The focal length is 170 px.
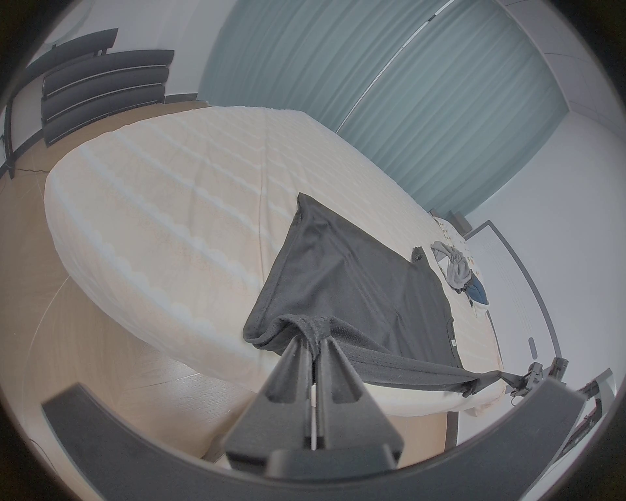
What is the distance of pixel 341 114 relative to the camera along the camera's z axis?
125.3 centimetres

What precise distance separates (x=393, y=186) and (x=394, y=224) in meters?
0.64

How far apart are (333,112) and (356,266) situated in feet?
5.21

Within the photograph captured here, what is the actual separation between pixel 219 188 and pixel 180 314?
20.0cm

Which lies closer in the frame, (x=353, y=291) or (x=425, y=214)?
(x=353, y=291)

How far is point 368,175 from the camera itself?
0.82 meters

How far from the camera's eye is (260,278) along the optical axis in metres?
0.20

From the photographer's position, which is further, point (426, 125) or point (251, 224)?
point (426, 125)

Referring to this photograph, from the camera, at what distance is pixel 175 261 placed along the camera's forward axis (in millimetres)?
156

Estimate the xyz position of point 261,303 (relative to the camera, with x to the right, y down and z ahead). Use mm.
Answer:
(-59, 61, 186)

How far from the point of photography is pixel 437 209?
1.60 m

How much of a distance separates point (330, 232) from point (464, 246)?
1392mm

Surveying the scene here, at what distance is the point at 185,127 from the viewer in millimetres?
280

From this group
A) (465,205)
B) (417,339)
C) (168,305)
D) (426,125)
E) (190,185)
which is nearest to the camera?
(168,305)

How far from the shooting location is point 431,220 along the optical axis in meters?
1.22

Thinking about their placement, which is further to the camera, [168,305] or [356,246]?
[356,246]

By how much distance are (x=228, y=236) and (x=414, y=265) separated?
19.73 inches

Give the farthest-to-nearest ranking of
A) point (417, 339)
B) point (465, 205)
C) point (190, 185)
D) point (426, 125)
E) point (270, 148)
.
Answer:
point (465, 205)
point (426, 125)
point (270, 148)
point (417, 339)
point (190, 185)

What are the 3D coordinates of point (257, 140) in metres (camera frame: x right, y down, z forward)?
(-0.153, -0.306, 0.408)

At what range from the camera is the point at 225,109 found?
1.436 feet

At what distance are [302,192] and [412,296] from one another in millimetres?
361

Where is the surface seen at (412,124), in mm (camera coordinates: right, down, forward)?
(890, -1118, 1146)

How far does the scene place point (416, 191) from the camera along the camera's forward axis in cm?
154.4
